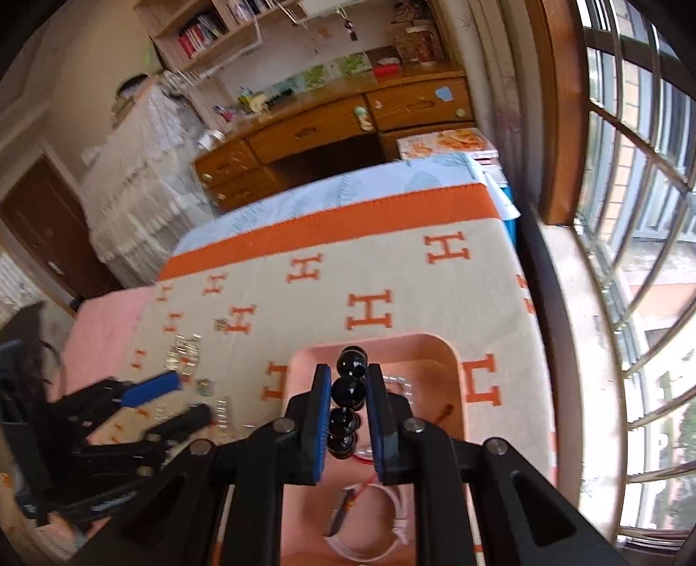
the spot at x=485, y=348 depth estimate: 20.5 cm
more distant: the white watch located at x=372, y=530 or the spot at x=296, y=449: the white watch located at x=372, y=530
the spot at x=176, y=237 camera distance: 131.8 cm
